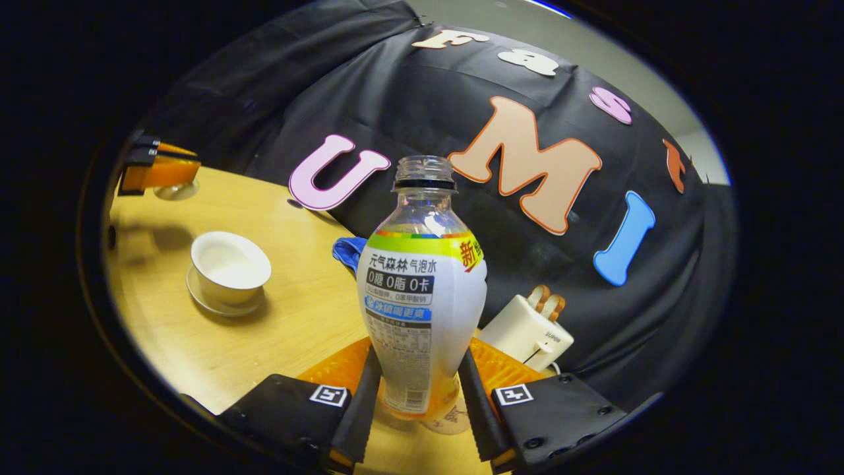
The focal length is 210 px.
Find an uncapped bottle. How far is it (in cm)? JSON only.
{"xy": [422, 290], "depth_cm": 7.4}
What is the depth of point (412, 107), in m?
0.626
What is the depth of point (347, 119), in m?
0.677
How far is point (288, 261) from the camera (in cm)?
31.5
